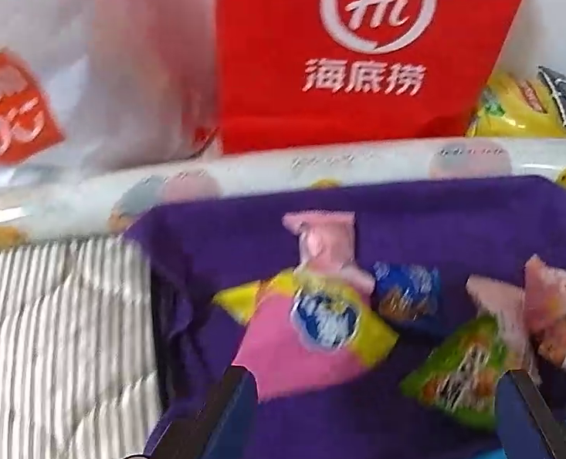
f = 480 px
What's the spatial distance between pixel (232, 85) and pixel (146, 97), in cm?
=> 6.7
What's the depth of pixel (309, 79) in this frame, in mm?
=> 358
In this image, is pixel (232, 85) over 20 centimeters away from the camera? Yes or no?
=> yes
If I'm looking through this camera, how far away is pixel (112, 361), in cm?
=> 28.4
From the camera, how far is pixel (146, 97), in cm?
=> 33.5
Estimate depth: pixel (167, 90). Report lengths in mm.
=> 360
